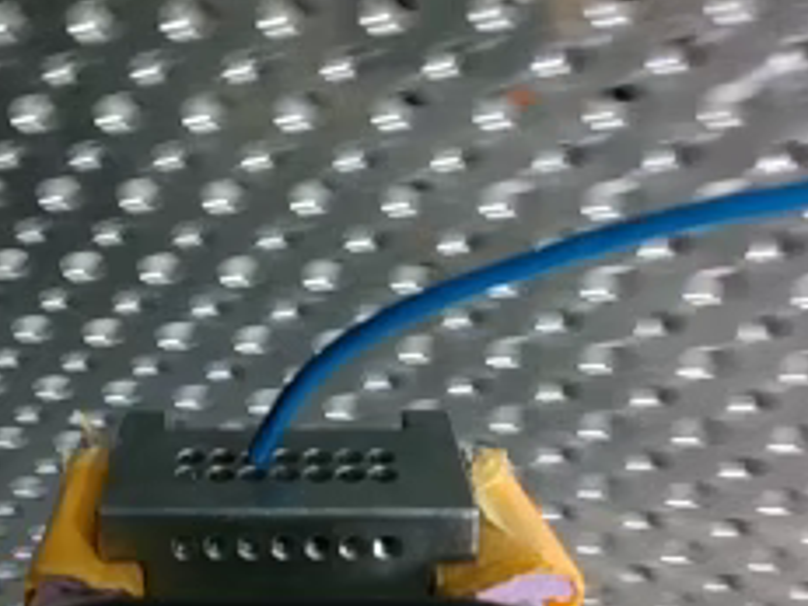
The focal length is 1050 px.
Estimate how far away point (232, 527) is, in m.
0.11
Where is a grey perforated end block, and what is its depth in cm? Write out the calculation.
Location: (337, 523)
Endpoints: (103, 506), (473, 506)
Span in pixels = 473 - 103 = 370 px
Real span ≈ 4.0 cm
Depth = focal length * real span / span in pixels = 1050 * 4.0 / 370 = 11.4 cm
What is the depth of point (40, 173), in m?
0.24
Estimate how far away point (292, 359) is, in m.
0.25
